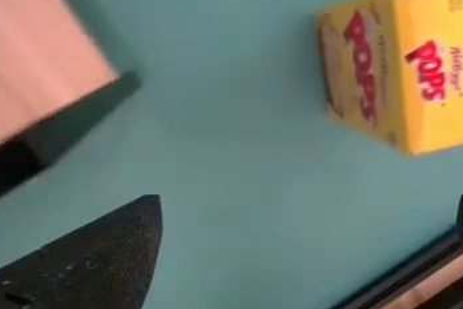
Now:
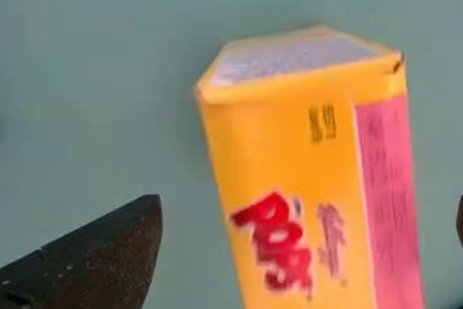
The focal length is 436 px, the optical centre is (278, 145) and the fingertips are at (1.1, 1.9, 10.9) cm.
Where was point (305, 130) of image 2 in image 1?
[446, 5]
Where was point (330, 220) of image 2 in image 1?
[456, 56]
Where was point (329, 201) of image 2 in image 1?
[456, 45]
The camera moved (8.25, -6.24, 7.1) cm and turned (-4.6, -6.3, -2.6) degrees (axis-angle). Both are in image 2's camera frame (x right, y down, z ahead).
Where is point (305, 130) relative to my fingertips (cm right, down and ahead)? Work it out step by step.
In image 1: (446, 5)
Lens distortion: small
With the camera's turn undone = (446, 5) rotated by (4.6, 6.3, 2.6) degrees = (518, -34)
Shift in x = 518 - 305 = 213 px
Pixels from centre = 518 - 278 = 240 px
Depth = (focal length * move right - pixels from centre * move ahead) / shift = (436 * 8.25 - 240 * 7.1) / 213 = (3597 - 1704) / 213 = 1893 / 213 = 8.9 cm
Right of the camera = (x - centre x) * depth / focal length = (305 - 278) * 8.9 / 436 = 0.6 cm
Down from the camera = (y - centre y) * depth / focal length = (130 - 145) * 8.9 / 436 = -0.3 cm
From the fingertips = (right, down, depth) - fingertips = (0.6, -0.3, 8.9) - (1.1, 1.9, 10.9) = (-0.5, -2.2, -2.0) cm
Between the fingers? no
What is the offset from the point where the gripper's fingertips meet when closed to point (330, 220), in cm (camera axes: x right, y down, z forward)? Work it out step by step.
In image 1: (456, 56)
Lens distortion: small
With the camera's turn undone = (456, 56) rotated by (4.6, 6.3, 2.6) degrees = (524, 23)
Shift in y = 23 - 220 = -197 px
Pixels from centre = 23 - 145 = -122 px
Depth = (focal length * move down - pixels from centre * move ahead) / shift = (436 * (-6.24) - (-122) * 7.1) / (-197) = (-2720.64 - (-866.2)) / (-197) = -1854.44 / (-197) = 9.4 cm
Right of the camera = (x - centre x) * depth / focal length = (330 - 278) * 9.4 / 436 = 1.1 cm
Down from the camera = (y - centre y) * depth / focal length = (220 - 145) * 9.4 / 436 = 1.6 cm
From the fingertips = (right, down, depth) - fingertips = (1.1, 1.6, 9.4) - (1.1, 1.9, 10.9) = (0.0, -0.3, -1.5) cm
Between the fingers? yes
